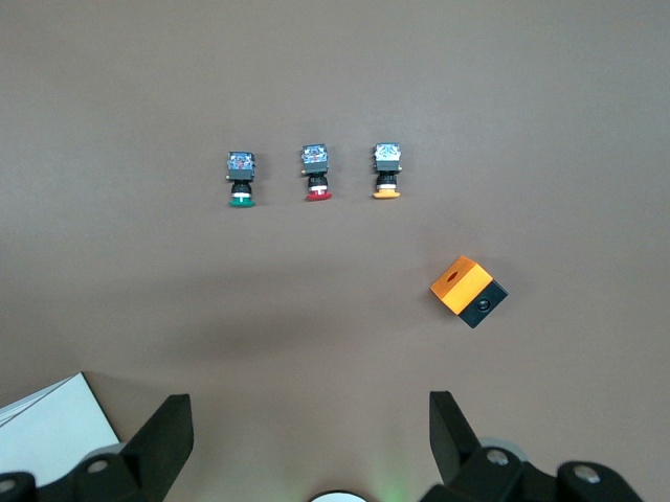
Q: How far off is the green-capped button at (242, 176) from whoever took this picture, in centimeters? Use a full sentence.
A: From the lens, the green-capped button at (242, 176) is about 58.8 centimeters away.
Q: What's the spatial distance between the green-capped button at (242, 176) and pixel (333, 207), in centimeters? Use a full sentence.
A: Measured in 3D, the distance from the green-capped button at (242, 176) to pixel (333, 207) is 14.2 centimeters.
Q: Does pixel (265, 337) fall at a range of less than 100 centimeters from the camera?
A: Yes.
